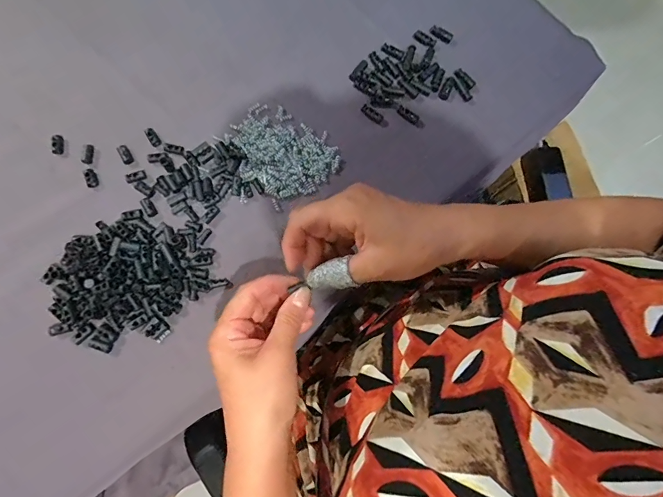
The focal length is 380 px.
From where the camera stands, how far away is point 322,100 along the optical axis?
0.410 metres

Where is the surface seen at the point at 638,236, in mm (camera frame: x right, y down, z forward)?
(241, -10, 296)

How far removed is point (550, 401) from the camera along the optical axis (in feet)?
0.645

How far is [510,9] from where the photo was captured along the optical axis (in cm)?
48.3

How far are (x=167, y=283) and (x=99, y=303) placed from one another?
61 millimetres

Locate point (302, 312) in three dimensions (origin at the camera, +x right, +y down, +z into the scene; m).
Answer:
(-0.023, 0.050, 0.292)

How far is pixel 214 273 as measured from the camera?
0.357 meters

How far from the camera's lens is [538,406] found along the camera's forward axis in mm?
199

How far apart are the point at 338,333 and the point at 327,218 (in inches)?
6.96

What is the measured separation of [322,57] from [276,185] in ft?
0.531

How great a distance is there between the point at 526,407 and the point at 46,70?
540 mm

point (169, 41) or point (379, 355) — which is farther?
point (169, 41)

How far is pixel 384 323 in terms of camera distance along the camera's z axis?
332 millimetres

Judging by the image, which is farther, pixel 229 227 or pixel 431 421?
pixel 229 227

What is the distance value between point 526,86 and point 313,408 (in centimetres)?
53.7

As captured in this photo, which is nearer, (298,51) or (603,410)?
(603,410)

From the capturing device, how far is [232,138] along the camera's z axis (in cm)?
38.6

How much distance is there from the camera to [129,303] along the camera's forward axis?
1.122 ft

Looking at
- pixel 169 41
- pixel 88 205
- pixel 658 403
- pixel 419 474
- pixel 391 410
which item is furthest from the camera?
pixel 169 41

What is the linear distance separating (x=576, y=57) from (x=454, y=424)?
0.476 m

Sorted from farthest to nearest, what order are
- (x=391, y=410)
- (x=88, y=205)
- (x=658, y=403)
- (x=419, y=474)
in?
(x=88, y=205) > (x=391, y=410) > (x=419, y=474) > (x=658, y=403)

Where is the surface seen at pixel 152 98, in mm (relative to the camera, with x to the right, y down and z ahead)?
(-191, -160, 402)

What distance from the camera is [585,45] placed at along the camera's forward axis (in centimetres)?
44.2
